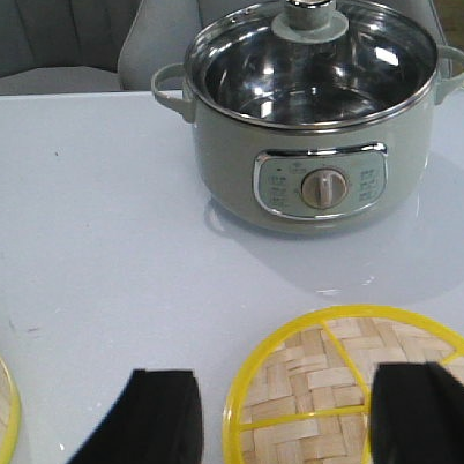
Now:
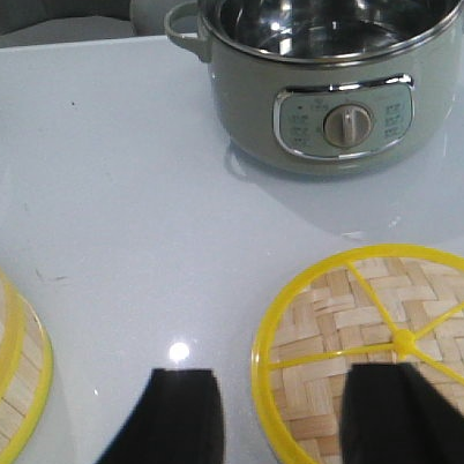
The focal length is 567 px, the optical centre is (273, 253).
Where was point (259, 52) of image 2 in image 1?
[241, 116]
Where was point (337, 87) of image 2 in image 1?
[315, 152]
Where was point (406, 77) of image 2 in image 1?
[380, 145]
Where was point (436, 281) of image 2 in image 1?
[408, 342]
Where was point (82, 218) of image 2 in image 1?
[59, 269]
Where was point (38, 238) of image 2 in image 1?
[13, 287]
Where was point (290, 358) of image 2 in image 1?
[262, 418]
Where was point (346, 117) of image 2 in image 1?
[323, 180]
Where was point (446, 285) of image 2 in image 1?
[417, 347]
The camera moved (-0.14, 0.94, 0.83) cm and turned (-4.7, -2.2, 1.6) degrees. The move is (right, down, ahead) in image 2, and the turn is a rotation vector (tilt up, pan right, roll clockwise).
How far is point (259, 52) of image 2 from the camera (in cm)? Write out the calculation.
In image 1: (241, 116)
Lens distortion: small
Corrected for the turn = (241, 116) rotated by (4.7, 2.2, -1.6) degrees = (258, 67)
Parallax in y = 67 − 52 = 15 px
Pixels from centre = 67 − 253 = -186 px
Depth = (focal length × move down − pixels from centre × move ahead) / parallax = (567 × 0.94 − (-186) × 0.83) / 15 = (532.98 − (-154.38)) / 15 = 687.36 / 15 = 45.8 cm
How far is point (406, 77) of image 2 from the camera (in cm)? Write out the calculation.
In image 1: (380, 145)
Lens distortion: small
Corrected for the turn = (380, 145) rotated by (4.7, 2.2, -1.6) degrees = (401, 91)
Parallax in y = 91 − 77 = 14 px
Pixels from centre = 91 − 253 = -162 px
Depth = (focal length × move down − pixels from centre × move ahead) / parallax = (567 × 0.94 − (-162) × 0.83) / 14 = (532.98 − (-134.46)) / 14 = 667.44 / 14 = 47.7 cm
